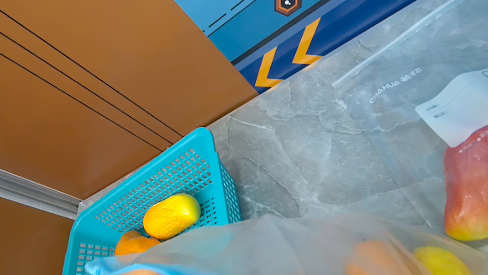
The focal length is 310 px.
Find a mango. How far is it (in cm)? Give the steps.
Position in the image: (478, 160)
Endpoints: (477, 130), (477, 239)
Size in pixels = 239 − 130 = 109 px
Actual size ≈ 9.9 cm
Distance from the camera = focal length × actual size / size in pixels = 310 × 9.9 / 109 = 28.2 cm
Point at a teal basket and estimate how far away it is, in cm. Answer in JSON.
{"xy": [186, 169], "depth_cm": 51.9}
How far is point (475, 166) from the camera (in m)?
0.296
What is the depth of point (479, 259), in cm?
29.0
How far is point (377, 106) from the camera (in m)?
0.433
